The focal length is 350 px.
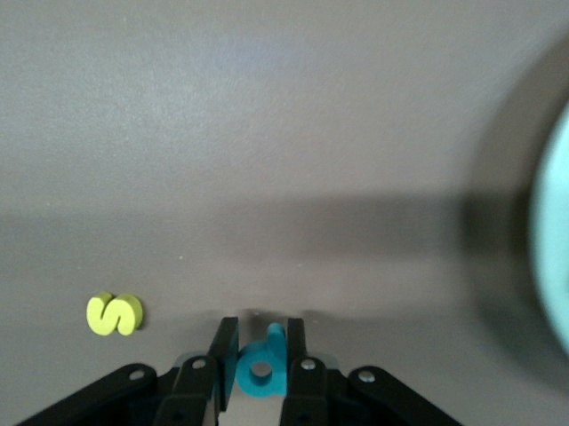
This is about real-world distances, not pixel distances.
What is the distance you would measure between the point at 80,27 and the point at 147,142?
0.059 m

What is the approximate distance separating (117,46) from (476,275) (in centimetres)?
19.8

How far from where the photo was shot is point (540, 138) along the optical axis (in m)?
0.152

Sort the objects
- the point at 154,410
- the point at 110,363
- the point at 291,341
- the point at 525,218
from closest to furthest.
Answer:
the point at 154,410, the point at 291,341, the point at 525,218, the point at 110,363

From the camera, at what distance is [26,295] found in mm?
177

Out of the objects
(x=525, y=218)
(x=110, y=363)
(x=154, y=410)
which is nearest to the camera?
(x=154, y=410)

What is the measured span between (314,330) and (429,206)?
8.2cm

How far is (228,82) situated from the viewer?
0.512 feet

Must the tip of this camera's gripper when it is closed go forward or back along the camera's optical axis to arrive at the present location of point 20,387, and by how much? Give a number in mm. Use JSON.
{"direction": "forward", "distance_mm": 21}

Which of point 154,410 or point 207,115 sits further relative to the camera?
point 207,115

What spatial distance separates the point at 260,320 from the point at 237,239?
4.3 centimetres

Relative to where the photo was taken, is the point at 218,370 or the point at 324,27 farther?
the point at 324,27

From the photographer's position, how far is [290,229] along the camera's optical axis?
0.539 ft

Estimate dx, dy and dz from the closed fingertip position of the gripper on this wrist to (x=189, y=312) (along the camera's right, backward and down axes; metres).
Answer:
(-0.038, -0.010, -0.010)

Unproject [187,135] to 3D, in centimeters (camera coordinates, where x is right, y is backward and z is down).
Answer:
(-4.6, -16.0, -3.7)

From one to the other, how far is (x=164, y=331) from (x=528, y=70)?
21.0 centimetres

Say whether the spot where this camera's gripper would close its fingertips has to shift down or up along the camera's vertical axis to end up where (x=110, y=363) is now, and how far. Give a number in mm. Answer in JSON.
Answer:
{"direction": "down", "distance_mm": 19}

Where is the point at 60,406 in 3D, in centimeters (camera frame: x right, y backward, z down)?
(-6.4, -9.7, 5.5)

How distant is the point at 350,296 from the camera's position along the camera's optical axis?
16.8 centimetres

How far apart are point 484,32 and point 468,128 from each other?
4.1cm

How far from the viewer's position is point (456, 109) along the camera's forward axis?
0.500 ft

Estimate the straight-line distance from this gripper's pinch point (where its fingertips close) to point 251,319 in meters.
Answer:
0.013

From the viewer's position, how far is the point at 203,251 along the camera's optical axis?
16.8cm

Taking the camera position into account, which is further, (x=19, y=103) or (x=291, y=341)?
(x=19, y=103)

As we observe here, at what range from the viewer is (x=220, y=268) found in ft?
0.555

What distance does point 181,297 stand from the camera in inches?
6.79

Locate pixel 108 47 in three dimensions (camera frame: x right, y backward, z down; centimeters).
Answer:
(-8.1, -15.6, -7.7)
